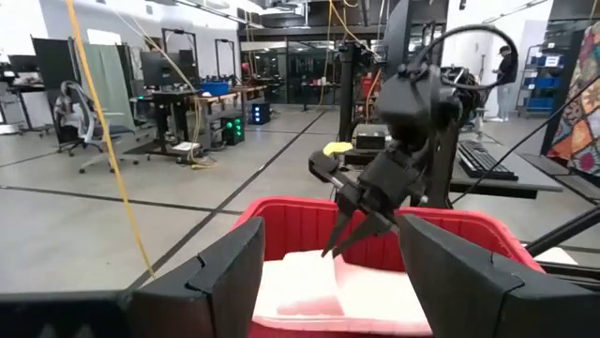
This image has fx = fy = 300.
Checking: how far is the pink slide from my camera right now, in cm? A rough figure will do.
Approximately 32cm.
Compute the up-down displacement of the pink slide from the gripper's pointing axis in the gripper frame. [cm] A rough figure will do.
Down 18cm.
